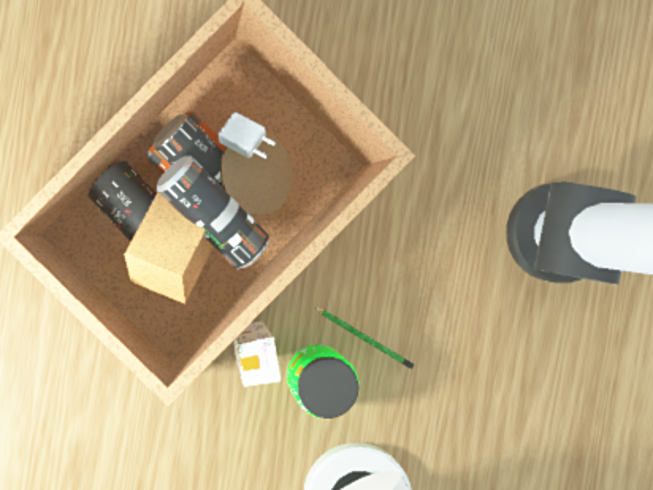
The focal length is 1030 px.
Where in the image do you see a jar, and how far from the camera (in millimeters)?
[322, 381], 1235 millimeters

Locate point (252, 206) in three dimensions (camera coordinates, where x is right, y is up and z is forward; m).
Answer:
(-0.085, 0.044, 1.190)

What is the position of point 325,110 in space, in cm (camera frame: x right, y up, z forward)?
(-0.2, 16.1, 123.9)

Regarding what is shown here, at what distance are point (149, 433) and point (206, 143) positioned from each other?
400mm

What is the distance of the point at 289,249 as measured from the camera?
1251 mm

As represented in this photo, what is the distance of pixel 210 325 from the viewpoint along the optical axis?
1.281 metres

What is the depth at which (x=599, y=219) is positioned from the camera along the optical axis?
118.7cm

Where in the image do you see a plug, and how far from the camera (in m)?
(243, 135), 1.156 m

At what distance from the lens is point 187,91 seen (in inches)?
51.63

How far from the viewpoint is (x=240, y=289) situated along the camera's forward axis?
4.353 ft

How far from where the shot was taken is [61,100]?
1.293 m

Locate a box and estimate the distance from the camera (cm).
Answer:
[167,251], 110.4 cm

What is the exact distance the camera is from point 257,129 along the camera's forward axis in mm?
1160

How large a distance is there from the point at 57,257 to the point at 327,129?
38.0 cm

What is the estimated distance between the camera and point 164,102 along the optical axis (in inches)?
48.70
